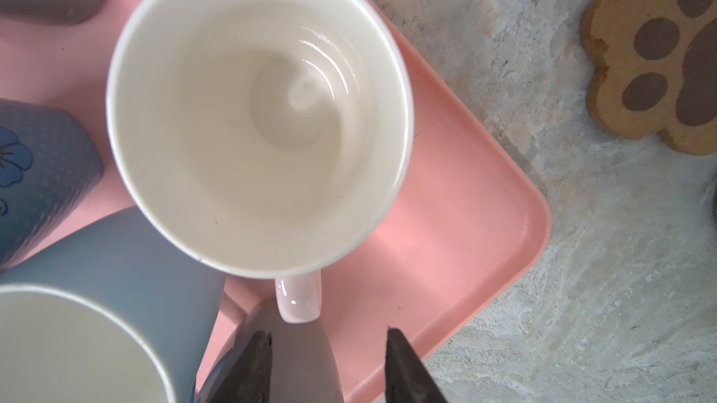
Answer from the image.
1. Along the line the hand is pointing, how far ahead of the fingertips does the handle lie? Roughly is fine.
Roughly 2 centimetres.
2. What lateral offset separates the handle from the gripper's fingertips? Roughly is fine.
1 centimetre left.
